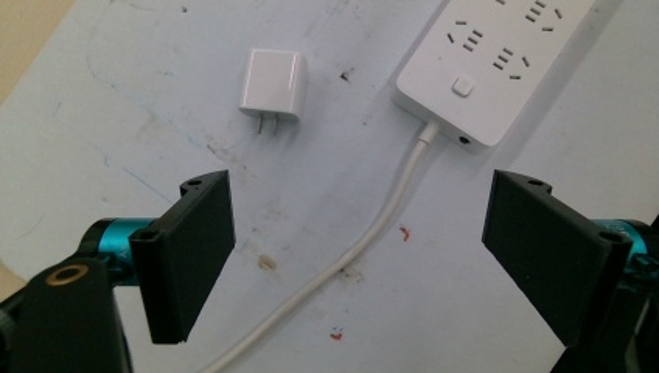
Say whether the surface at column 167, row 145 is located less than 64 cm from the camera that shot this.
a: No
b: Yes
b

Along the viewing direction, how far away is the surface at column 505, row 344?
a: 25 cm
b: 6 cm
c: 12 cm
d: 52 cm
a

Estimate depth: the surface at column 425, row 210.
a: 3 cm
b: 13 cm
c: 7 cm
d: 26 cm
d

